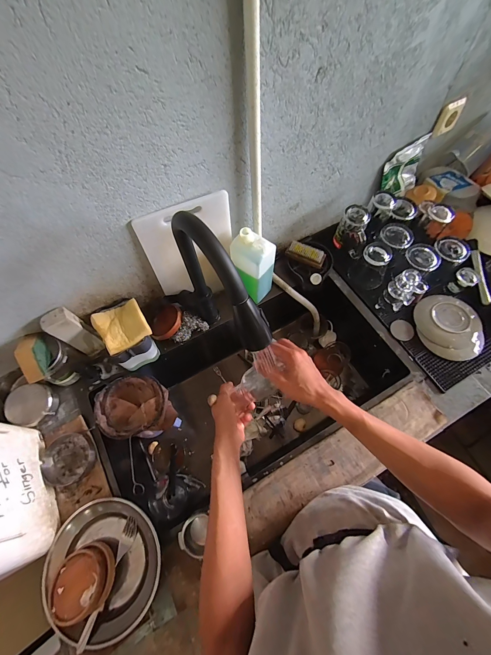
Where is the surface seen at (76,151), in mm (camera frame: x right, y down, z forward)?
(-236, -245, 399)

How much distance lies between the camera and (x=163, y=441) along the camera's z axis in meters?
0.825

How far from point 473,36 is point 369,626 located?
1020 mm

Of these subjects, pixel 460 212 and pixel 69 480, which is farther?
pixel 460 212

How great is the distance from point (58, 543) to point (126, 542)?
0.393 feet

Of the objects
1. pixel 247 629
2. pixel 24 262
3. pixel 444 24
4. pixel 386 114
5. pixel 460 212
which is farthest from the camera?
pixel 460 212

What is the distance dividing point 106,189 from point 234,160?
23.8cm

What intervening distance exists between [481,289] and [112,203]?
0.910 m

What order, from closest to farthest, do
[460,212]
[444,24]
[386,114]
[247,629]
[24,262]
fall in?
1. [247,629]
2. [24,262]
3. [444,24]
4. [386,114]
5. [460,212]

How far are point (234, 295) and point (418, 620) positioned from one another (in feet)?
1.251

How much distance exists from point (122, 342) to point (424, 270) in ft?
2.457

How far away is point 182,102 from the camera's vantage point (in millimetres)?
419

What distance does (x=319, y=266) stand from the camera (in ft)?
2.607

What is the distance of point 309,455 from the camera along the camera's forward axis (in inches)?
24.34

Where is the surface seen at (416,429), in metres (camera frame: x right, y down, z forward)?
(0.381, 0.227, 0.637)

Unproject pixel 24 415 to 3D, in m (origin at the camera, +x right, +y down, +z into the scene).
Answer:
(-0.499, 0.199, 0.648)

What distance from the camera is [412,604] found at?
27.5 centimetres

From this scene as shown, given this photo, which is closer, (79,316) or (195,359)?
(79,316)

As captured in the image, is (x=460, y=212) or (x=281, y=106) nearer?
(x=281, y=106)

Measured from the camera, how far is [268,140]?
1.790ft

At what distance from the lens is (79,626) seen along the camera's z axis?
0.504 metres

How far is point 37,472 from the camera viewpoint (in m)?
0.578

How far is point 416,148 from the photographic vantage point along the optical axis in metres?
0.806
